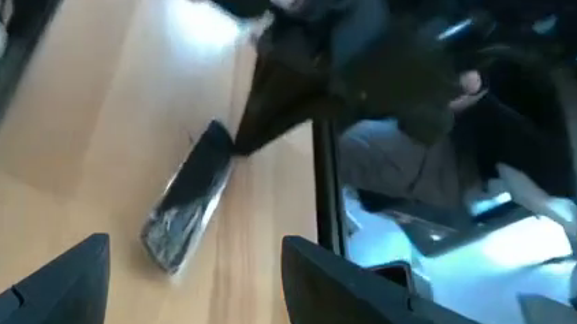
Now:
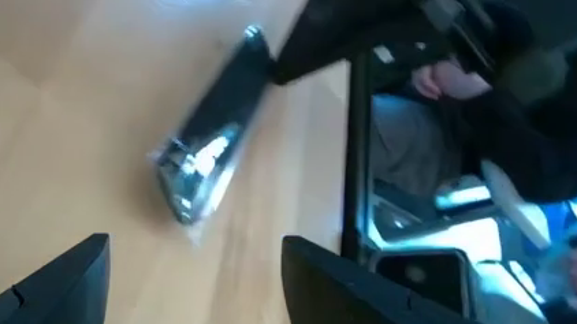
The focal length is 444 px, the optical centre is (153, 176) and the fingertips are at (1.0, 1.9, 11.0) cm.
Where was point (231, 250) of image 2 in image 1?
[219, 287]
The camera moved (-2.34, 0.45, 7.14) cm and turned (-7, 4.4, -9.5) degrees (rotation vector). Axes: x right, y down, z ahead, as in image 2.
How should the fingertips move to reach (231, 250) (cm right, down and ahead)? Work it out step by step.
Same point in image 1: (219, 287)
Lens distortion: small
Corrected for the turn = (219, 287) rotated by (7, -4.4, 9.5) degrees = (169, 237)
Parallax in x = 169 − 231 = -62 px
Pixels from centre = 169 − 153 = 16 px
Depth = (focal length × move right − pixels from centre × move ahead) ÷ parallax = (444 × (-2.34) − 16 × 7.14) ÷ (-62) = (-1038.96 − 114.24) ÷ (-62) = -1153.2 ÷ (-62) = 18.6 cm
Right of the camera = (x − centre x) × depth ÷ focal length = (231 − 153) × 18.6 ÷ 444 = 3.3 cm
Down from the camera = (y − centre y) × depth ÷ focal length = (250 − 176) × 18.6 ÷ 444 = 3.1 cm
From the fingertips = (right, down, depth) − fingertips = (3.3, 3.1, 18.6) − (1.0, 1.9, 11.0) = (2.3, 1.2, 7.6) cm
Is that point where the fingertips would close? no
